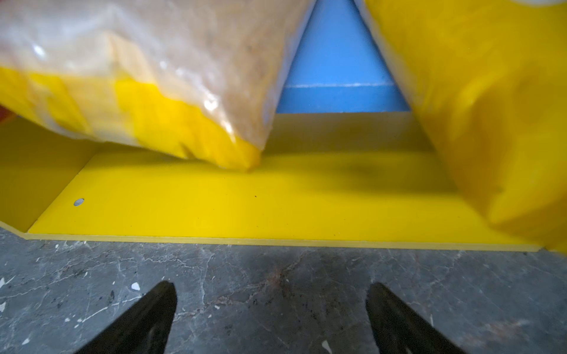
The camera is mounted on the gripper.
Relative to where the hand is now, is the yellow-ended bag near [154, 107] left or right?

left

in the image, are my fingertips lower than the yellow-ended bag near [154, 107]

yes

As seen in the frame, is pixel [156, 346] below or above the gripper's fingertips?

below

